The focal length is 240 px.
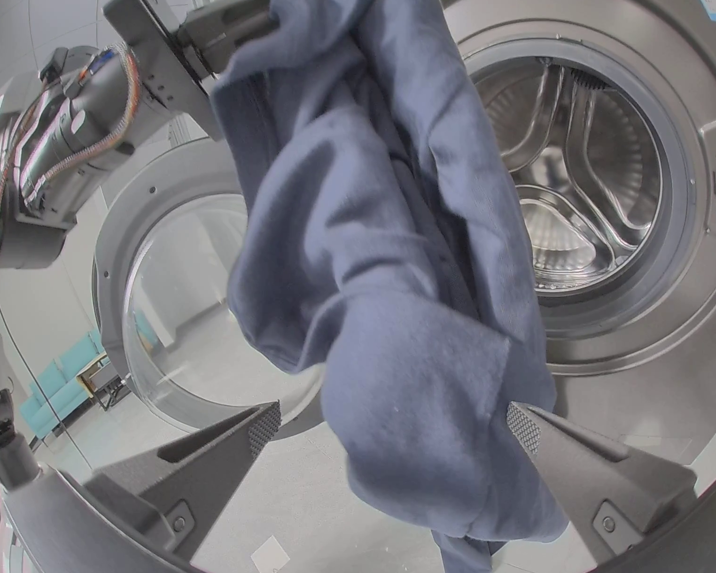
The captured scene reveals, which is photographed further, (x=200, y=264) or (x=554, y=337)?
(x=200, y=264)

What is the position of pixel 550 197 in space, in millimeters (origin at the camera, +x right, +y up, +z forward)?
(381, 181, 379)

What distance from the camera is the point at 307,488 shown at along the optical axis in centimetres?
47.5

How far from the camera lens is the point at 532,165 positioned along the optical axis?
0.376 meters

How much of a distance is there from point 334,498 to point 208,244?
0.561 metres

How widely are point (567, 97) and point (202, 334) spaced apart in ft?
2.283

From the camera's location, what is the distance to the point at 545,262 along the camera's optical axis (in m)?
0.434

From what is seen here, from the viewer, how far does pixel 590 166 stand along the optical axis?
0.292 meters

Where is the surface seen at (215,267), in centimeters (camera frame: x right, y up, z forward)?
(-18.0, 2.4, 28.8)

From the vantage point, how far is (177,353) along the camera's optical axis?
292 mm

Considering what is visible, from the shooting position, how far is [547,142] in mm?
328

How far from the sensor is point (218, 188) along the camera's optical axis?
0.882 ft

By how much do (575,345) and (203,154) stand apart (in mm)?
510

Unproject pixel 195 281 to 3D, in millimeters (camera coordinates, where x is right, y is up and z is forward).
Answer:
(-208, 6, 285)

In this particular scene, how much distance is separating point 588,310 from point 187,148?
1.676 feet

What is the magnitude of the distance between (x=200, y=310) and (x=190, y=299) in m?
0.020

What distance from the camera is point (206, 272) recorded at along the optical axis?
0.938ft

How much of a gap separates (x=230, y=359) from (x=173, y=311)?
100 mm

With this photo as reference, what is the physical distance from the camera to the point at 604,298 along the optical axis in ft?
0.629
